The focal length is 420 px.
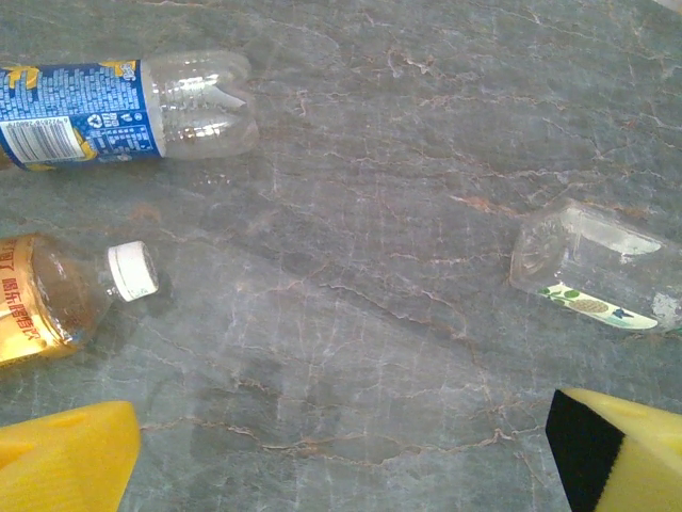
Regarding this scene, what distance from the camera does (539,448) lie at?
0.275m

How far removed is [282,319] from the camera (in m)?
0.269

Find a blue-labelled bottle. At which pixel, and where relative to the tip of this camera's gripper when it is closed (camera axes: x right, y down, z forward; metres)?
[118, 105], offset (-0.121, -0.118, 0.135)

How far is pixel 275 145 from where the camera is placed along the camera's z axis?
0.303m

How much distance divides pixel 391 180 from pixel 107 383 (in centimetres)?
22.8

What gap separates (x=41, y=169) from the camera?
0.245 m

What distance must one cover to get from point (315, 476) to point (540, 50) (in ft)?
1.296

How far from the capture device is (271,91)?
1.032 ft

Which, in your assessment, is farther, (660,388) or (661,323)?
(660,388)

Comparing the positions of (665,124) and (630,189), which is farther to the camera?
(665,124)

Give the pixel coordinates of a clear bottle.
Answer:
(591, 268)

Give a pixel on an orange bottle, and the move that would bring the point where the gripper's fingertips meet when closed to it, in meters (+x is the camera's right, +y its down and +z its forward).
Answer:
[37, 304], offset (-0.137, -0.013, 0.096)

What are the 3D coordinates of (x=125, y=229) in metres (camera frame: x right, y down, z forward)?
(-0.135, -0.017, 0.267)

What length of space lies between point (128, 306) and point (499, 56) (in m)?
0.358

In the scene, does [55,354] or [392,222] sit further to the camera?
[392,222]

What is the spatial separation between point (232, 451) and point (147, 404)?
5.6 centimetres

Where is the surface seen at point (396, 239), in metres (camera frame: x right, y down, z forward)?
(0.043, -0.012, 0.299)

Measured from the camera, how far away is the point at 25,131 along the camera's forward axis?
0.221m

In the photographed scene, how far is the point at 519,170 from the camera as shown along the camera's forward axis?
33.5 centimetres

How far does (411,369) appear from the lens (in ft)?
0.901
